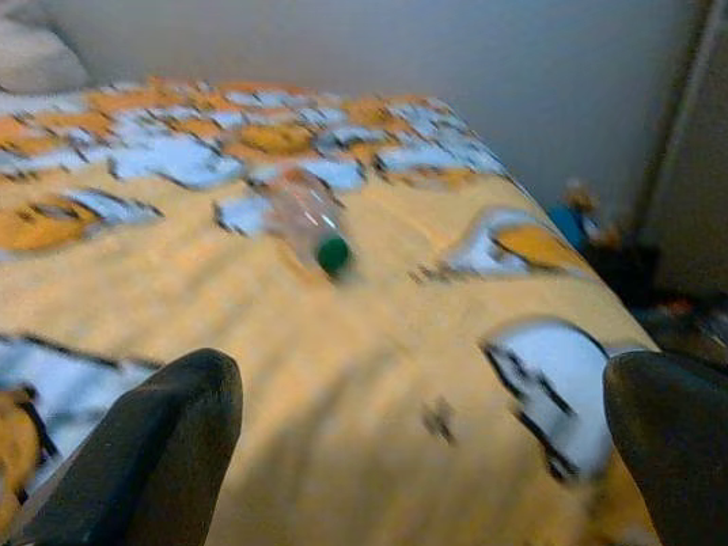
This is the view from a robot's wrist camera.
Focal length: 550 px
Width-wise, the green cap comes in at 28 mm.
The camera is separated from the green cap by 430 mm.
